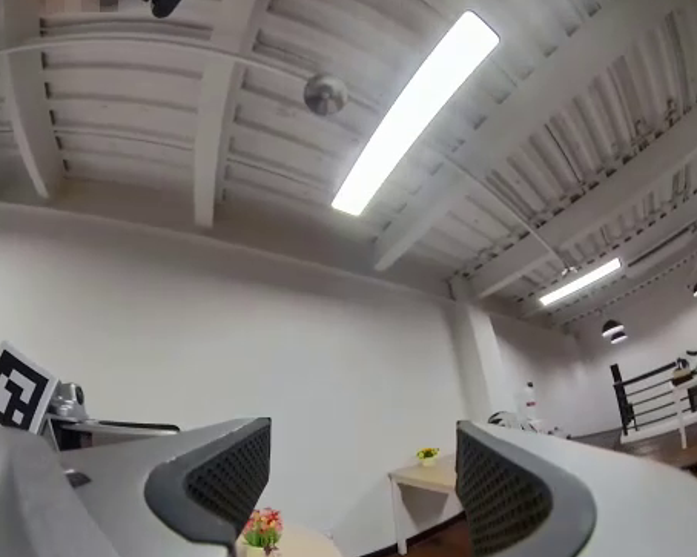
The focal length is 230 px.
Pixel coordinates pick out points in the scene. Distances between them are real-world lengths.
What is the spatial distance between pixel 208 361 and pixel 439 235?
8.087ft

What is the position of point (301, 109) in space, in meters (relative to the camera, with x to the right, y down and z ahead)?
(-0.315, -1.115, 1.370)

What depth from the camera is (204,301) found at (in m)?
1.62

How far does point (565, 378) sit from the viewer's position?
383.1cm

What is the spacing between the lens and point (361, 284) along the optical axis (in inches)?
94.41

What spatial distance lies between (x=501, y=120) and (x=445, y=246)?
1.53 m

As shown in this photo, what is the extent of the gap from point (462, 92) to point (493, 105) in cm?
26.3

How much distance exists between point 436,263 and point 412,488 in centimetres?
252.5

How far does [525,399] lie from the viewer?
243.9 centimetres

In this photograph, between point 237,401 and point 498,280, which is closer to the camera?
point 237,401

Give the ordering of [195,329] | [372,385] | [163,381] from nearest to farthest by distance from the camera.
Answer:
[163,381]
[195,329]
[372,385]

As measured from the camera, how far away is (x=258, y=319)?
174.2 cm

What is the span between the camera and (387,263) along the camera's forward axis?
92.55 inches

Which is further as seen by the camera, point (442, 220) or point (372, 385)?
point (442, 220)

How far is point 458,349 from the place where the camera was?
2.63 meters

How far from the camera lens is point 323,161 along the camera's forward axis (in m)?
1.72

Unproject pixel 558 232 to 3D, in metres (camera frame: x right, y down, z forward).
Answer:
(2.313, -0.567, 2.037)

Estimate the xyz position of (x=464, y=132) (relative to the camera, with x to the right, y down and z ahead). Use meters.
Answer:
(0.846, -1.111, 1.498)

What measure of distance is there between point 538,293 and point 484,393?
2.75 metres

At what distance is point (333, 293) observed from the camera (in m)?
2.19

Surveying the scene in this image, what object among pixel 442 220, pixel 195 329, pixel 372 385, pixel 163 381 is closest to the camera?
pixel 163 381

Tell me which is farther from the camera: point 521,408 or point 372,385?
point 521,408

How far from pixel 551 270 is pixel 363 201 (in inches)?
145.60
